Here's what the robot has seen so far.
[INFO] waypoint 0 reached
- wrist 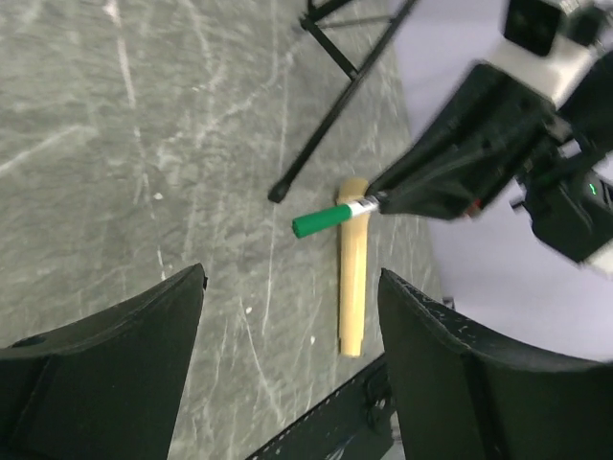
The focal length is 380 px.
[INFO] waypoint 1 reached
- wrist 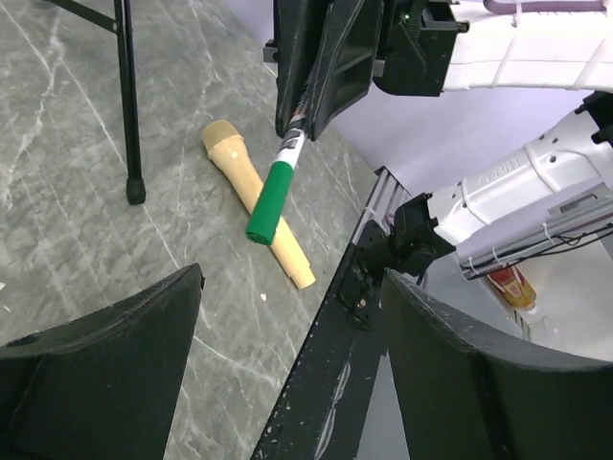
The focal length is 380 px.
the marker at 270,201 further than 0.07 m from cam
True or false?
True

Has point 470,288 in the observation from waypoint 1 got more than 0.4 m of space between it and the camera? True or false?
True

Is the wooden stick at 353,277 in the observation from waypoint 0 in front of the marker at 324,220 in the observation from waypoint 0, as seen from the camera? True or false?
False

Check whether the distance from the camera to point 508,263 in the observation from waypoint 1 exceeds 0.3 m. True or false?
True

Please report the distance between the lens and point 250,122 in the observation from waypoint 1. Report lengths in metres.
Approximately 0.575 m

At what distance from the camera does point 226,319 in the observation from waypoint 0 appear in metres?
Approximately 0.360 m

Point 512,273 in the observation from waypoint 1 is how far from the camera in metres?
Approximately 0.882 m

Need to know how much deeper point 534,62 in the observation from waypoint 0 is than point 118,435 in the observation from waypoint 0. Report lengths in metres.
Approximately 0.162 m

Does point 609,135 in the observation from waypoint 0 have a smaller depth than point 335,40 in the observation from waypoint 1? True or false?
False

